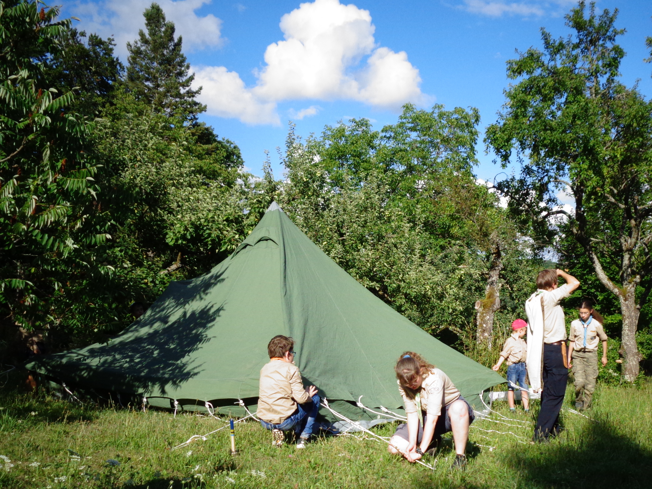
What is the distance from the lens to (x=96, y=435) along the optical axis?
403cm

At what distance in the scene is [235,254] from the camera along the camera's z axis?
6.61 m

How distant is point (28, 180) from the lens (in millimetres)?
3379

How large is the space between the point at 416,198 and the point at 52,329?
15.4m

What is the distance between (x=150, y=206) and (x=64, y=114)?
6.38 m

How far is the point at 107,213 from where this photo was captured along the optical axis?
13.5 feet

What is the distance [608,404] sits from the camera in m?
6.09

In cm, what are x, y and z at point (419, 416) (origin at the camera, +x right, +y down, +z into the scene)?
(75, 138, 387)

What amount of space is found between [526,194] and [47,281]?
10647mm

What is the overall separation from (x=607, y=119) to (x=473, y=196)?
519 cm

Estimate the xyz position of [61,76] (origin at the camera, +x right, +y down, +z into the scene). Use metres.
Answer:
(-10.96, -6.95, 19.91)

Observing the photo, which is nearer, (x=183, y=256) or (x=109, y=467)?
(x=109, y=467)

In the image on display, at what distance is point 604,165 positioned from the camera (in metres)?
9.76

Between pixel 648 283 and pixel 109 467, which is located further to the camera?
pixel 648 283

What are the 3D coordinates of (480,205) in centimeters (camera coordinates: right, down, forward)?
(470, -120, 1463)

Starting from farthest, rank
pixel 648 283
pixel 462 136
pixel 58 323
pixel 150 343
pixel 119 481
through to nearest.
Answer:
pixel 462 136 > pixel 648 283 > pixel 150 343 > pixel 58 323 > pixel 119 481

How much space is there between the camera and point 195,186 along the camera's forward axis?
35.7 ft

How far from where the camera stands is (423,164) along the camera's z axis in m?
22.3

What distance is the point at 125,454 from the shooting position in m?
3.69

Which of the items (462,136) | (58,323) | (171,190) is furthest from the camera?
(462,136)

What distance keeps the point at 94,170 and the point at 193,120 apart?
2594 centimetres

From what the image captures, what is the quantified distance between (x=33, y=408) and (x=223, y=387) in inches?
70.5

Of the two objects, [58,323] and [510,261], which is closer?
[58,323]
